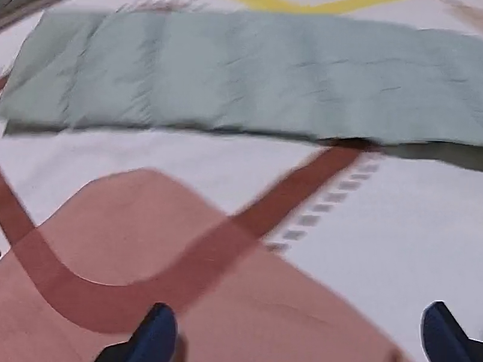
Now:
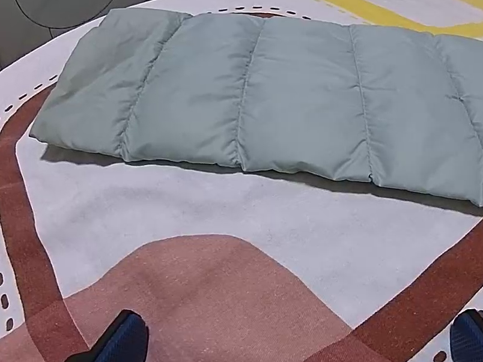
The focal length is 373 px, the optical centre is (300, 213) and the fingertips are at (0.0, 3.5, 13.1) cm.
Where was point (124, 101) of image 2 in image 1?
[66, 85]
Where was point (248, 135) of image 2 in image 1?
[156, 102]
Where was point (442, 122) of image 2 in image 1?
[292, 83]
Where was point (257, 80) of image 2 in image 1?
[162, 61]
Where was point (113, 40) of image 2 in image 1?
[50, 38]
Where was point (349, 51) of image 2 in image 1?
[228, 35]
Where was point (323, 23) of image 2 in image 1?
[211, 13]
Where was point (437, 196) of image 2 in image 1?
[285, 133]
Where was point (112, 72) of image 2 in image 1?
[53, 64]
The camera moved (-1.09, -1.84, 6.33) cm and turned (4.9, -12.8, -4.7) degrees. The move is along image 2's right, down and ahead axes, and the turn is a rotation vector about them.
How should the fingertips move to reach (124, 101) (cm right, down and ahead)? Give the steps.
Match in image 1: (66, 85)
Lens distortion: too large to triangulate
Depth by eye: about 15.3 cm
Right of the camera: about -8.1 cm
Down from the camera: about -5.2 cm
Offset = (right, down, depth) - fingertips = (-8.1, -5.2, 15.3) - (0.0, 3.5, 13.1) = (-8.1, -8.7, 2.2) cm
Between the fingers? no
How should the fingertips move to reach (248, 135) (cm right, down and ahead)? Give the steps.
Match in image 1: (156, 102)
Lens distortion: too large to triangulate
Depth by eye: about 14.2 cm
Right of the camera = (x - centre x) * depth / focal length = (248 - 300) * 14.2 / 373 = -2.0 cm
Down from the camera = (y - centre y) * depth / focal length = (135 - 213) * 14.2 / 373 = -3.0 cm
Offset = (right, down, depth) - fingertips = (-2.0, -3.0, 14.2) - (0.0, 3.5, 13.1) = (-2.0, -6.5, 1.1) cm
Between the fingers? no
